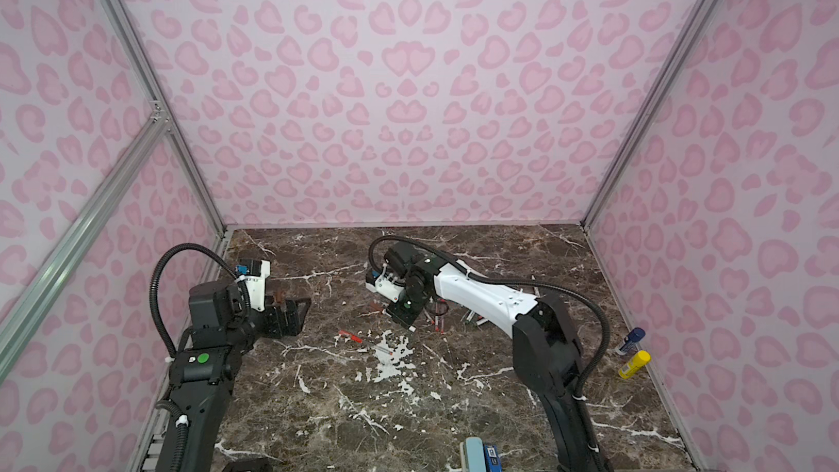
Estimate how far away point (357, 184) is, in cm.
115.2
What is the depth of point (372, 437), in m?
0.831
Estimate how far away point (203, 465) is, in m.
0.460
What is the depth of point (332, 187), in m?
1.164
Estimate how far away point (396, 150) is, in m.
1.067
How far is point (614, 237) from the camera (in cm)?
115.1
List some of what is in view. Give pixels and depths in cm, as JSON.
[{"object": "red pen lying alone", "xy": [343, 332], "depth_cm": 98.7}]
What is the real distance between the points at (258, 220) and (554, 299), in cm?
97.5
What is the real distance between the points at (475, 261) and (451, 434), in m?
0.496
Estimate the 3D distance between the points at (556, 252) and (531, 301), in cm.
65.5
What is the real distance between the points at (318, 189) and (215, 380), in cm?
75.1
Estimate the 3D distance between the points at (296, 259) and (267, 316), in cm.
48.7
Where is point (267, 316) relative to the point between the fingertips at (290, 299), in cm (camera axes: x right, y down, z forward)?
-1.7, 1.9, -10.0
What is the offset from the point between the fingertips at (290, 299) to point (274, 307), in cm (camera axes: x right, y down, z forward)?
-0.1, 0.1, -11.2
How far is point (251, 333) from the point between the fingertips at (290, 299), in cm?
14.4
